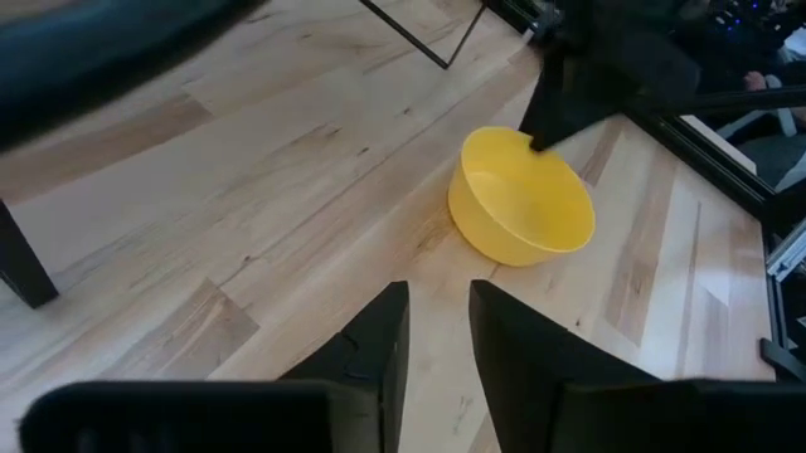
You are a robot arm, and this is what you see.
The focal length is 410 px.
- how far ahead of the gripper tips is the yellow bowl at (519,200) along its axis
- 25.0 cm
- Before grasping the yellow bowl, should you move the gripper right?
- yes
